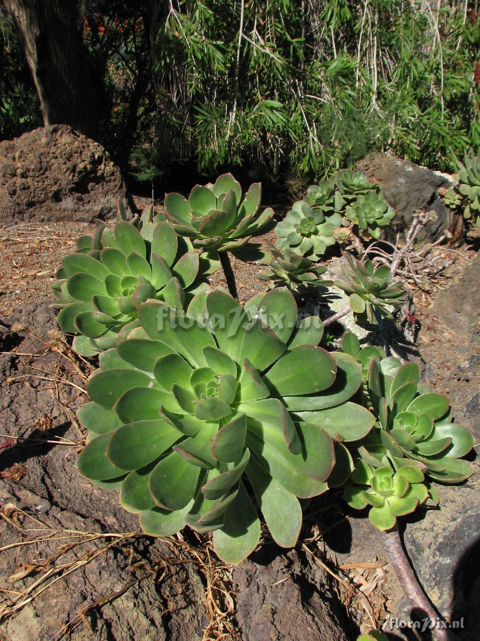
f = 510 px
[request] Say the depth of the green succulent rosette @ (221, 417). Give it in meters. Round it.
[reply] About 0.48 m.
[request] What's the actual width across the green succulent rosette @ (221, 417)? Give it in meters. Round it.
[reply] About 0.27 m.
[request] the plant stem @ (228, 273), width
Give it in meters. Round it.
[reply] About 0.01 m.
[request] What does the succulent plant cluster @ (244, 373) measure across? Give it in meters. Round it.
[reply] About 0.43 m.
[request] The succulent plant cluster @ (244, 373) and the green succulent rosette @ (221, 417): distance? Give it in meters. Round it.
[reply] About 0.05 m.
